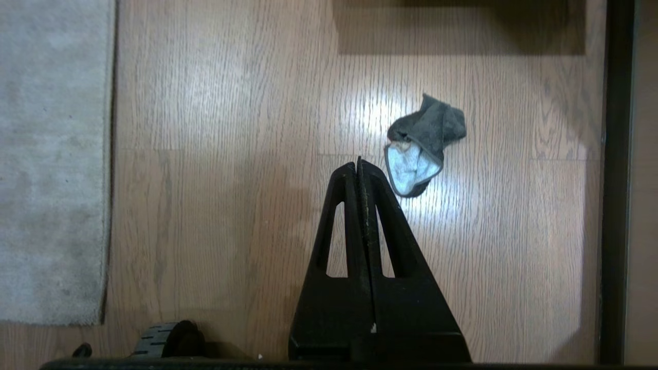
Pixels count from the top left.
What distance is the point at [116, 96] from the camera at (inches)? about 25.0 inches
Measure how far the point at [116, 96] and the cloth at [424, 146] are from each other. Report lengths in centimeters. about 58.1 centimeters
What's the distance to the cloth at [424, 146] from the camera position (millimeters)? about 543 millimeters
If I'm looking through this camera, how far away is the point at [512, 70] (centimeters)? about 58.7 centimeters
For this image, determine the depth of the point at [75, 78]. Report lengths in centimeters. about 63.4 centimeters
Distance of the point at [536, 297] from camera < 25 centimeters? no
